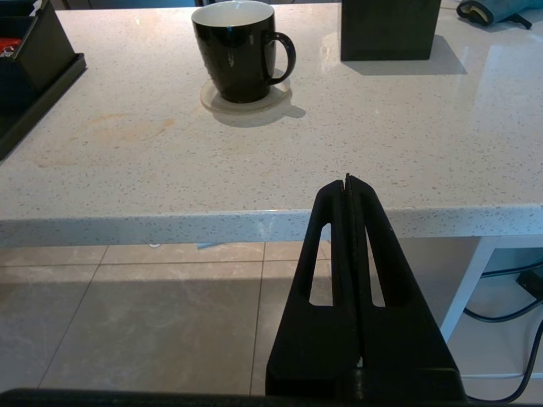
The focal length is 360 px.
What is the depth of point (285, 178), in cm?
32.1
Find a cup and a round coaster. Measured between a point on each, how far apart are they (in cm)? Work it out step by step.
Cup: at (237, 34), depth ~ 35.9 cm
Round coaster: at (214, 103), depth ~ 41.1 cm
Offset across the image ~ 6.5 cm
Depth offset = 41.1 - 35.9 = 5.2 cm
Straight-line distance = sqrt(offset across the image**2 + depth offset**2) = sqrt(6.5**2 + 5.2**2) = 8.3 cm
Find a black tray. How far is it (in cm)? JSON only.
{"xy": [3, 130], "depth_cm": 39.5}
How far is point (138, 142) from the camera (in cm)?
36.7
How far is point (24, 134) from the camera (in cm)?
38.7
